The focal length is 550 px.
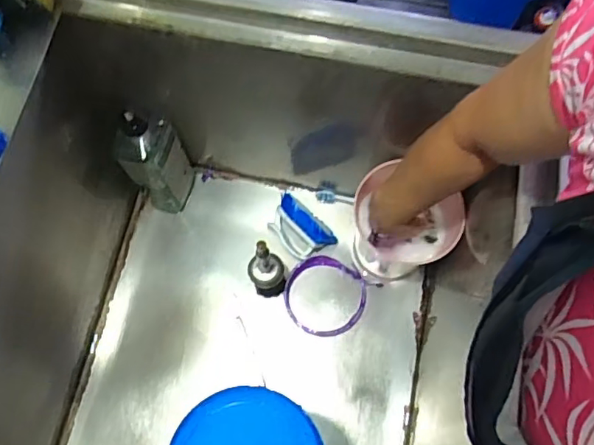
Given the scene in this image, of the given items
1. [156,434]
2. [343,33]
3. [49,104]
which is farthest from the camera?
[156,434]

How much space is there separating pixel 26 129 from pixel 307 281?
0.486m

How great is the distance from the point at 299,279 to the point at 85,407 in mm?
394

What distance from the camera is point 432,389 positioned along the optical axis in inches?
33.94

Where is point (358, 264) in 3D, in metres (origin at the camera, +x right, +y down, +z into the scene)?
(0.106, 0.072, 0.943)

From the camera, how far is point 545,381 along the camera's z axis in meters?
0.304

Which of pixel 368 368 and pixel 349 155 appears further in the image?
pixel 349 155

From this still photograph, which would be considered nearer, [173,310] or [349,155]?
[173,310]

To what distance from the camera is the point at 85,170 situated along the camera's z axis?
907 millimetres

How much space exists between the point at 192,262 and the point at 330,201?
263mm

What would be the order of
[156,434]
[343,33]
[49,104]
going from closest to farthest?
[343,33] < [49,104] < [156,434]

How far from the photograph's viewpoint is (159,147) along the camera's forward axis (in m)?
0.792

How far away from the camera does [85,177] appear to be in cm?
92.1

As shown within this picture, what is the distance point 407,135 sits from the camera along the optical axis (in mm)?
740

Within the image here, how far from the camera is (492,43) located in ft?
1.848

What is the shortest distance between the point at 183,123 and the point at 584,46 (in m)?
0.715

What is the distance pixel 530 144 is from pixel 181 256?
0.674 meters

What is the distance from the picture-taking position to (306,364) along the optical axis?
890 mm

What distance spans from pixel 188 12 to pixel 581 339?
50.8cm

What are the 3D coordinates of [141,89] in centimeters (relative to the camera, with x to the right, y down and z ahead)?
(-23.8, -20.4, 84.0)

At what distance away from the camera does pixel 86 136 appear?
837mm

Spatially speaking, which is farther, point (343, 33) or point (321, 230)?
point (321, 230)

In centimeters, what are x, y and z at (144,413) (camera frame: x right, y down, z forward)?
(-23.9, 29.8, 85.5)
